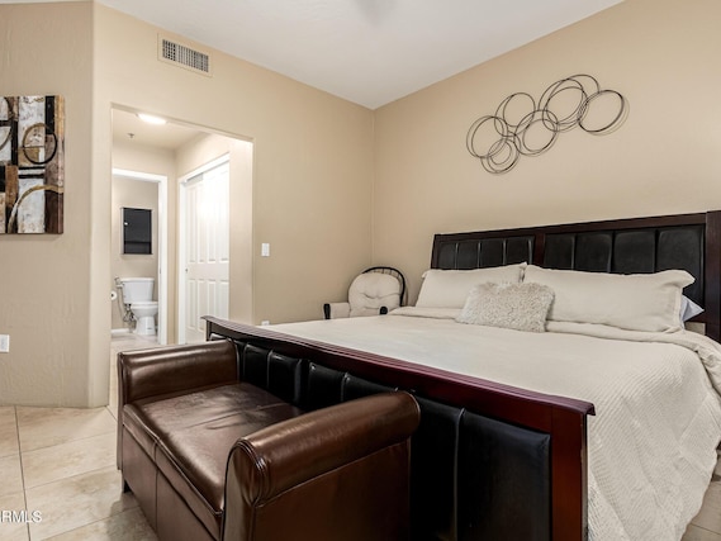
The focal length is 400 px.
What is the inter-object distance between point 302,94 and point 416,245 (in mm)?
1837

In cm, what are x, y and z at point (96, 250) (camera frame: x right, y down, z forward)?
(-186, -14, 282)

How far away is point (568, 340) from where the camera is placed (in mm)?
1892

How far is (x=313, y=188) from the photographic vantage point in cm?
397

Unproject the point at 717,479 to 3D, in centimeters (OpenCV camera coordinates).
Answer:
(170, 99, 192)

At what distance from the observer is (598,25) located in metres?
2.77

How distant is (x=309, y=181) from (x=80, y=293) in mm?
2127

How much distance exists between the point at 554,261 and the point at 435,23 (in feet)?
6.25

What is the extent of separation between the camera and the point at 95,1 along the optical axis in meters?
2.73

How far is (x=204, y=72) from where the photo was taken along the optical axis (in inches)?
128

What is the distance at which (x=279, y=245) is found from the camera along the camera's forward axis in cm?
373

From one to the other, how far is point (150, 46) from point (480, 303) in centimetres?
299

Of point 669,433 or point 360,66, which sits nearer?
point 669,433

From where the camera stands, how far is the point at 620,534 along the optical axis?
3.14ft

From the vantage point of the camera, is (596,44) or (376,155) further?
(376,155)

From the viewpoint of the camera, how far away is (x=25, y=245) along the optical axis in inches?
109

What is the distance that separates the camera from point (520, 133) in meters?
3.20

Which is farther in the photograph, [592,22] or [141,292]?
[141,292]

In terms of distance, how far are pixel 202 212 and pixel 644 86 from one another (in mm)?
4323

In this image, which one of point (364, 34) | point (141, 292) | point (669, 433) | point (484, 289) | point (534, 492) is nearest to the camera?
point (534, 492)

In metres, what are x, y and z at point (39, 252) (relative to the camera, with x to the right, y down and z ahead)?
(-2.22, -0.12, 2.77)

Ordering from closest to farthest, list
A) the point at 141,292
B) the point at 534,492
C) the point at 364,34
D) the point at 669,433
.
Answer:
the point at 534,492, the point at 669,433, the point at 364,34, the point at 141,292

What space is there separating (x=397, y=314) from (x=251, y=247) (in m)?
1.47
